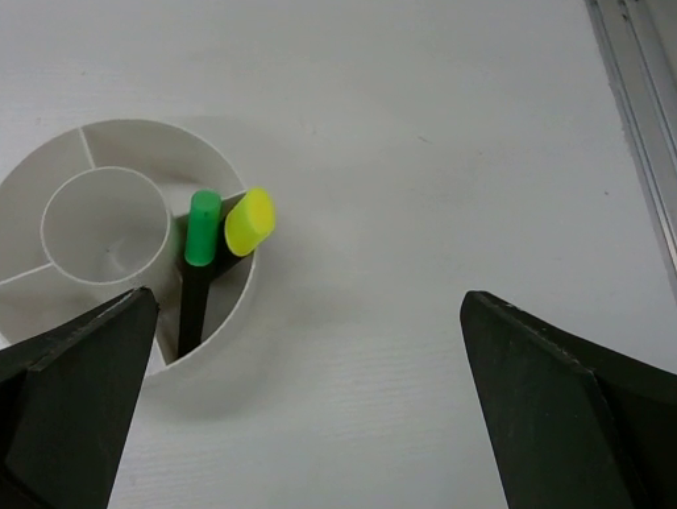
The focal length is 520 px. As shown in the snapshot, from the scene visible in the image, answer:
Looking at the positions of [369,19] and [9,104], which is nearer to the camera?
[9,104]

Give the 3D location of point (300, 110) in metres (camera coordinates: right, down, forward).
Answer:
(-0.030, -0.116, 0.412)

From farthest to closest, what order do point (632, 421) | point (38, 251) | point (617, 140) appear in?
point (617, 140)
point (38, 251)
point (632, 421)

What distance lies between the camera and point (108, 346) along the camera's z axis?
0.379 ft

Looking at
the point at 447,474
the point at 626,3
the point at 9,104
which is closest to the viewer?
the point at 447,474

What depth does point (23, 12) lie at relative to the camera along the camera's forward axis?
1.316ft

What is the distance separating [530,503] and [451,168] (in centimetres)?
33.3

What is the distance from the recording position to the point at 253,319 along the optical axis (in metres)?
0.359

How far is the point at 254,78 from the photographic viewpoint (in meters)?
0.414

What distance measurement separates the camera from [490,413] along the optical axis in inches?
5.10

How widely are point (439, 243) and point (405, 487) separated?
0.557 ft

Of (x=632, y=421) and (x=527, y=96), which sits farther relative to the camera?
(x=527, y=96)

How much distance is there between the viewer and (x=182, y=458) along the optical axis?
1.077 feet

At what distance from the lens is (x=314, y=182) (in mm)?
395

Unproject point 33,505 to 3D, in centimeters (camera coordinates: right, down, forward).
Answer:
(-5.1, 4.2, 8.5)

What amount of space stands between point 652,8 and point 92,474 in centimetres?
64.7

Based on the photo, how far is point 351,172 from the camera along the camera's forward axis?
40.2 centimetres

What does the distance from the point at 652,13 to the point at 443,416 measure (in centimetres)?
47.0

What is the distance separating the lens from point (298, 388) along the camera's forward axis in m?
0.351

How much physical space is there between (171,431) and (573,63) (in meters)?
0.444

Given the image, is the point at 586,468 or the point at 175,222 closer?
the point at 586,468

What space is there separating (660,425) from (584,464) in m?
0.022

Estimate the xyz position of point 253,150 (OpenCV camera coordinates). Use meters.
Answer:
(-0.066, -0.080, 0.396)
